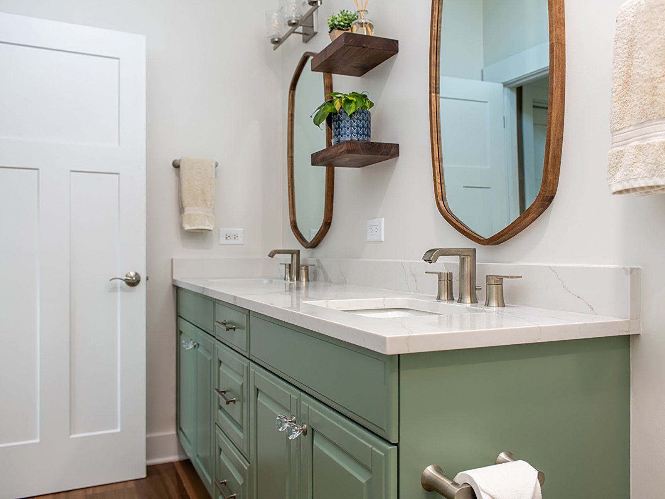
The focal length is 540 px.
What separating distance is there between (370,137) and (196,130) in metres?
1.21

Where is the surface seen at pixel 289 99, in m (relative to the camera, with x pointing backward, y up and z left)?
(-2.79, 0.78, 0.22)

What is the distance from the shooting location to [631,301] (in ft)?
3.45

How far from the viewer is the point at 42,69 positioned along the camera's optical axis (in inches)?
91.1

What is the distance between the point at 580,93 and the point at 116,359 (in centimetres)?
212

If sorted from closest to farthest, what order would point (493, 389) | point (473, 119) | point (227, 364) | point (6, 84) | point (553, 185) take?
point (493, 389) < point (553, 185) < point (473, 119) < point (227, 364) < point (6, 84)

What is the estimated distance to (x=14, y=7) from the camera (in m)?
2.45

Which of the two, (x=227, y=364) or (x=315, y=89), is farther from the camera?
(x=315, y=89)

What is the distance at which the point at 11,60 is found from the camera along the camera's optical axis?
2.26 meters

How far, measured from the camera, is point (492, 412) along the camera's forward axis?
37.5 inches

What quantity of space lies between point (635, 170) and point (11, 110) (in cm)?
234

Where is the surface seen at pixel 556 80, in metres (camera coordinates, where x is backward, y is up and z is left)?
(-1.22, 0.38, -0.51)

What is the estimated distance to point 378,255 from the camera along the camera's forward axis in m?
2.02

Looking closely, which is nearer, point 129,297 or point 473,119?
point 473,119

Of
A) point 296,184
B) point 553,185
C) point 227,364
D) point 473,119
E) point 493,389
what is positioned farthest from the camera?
point 296,184

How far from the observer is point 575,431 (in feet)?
3.38

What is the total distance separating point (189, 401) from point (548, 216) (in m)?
1.79

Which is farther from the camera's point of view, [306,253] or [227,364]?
[306,253]

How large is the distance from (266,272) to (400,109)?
1.35 meters

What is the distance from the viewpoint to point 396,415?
86cm

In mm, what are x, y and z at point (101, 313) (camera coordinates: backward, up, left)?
(-2404, -284, 1022)

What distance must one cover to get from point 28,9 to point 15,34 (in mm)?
300

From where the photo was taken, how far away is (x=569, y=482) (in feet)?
3.39
